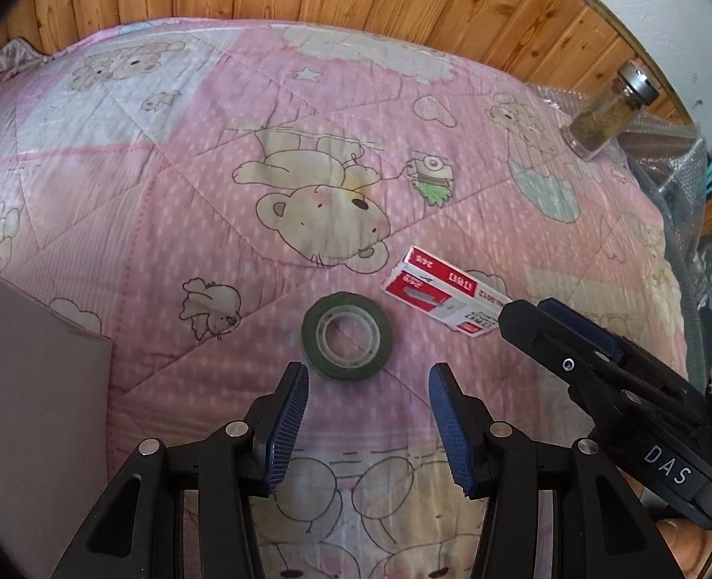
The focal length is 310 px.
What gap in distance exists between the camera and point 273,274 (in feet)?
0.55

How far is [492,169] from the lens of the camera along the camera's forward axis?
253 millimetres

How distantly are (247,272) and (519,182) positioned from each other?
25.7cm

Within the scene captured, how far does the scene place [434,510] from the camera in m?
0.14

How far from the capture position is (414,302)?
17.6 cm

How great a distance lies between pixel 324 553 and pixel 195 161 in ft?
0.83

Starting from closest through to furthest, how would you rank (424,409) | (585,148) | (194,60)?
(424,409) → (194,60) → (585,148)

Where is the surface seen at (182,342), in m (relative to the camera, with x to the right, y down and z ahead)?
(-0.091, 0.027, 0.142)

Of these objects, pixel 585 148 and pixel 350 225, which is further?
pixel 585 148

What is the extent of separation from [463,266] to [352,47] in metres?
0.29

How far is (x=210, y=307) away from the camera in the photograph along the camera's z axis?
151mm

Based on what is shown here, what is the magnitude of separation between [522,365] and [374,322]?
11.3 cm

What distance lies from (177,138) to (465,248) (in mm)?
229

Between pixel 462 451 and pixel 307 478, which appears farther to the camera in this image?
pixel 307 478

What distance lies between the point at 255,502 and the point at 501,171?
320 mm

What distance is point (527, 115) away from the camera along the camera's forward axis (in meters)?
0.33

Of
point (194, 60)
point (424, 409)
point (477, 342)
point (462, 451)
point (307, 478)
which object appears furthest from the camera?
point (194, 60)

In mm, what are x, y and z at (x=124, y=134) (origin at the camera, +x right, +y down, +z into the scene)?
(-188, -124, 172)

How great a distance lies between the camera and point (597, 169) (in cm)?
34.1

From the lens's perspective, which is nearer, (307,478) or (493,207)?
(307,478)

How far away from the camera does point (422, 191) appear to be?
0.22 m

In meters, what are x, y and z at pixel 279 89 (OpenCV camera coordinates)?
(-0.068, -0.175, 0.222)

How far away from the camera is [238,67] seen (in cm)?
22.4
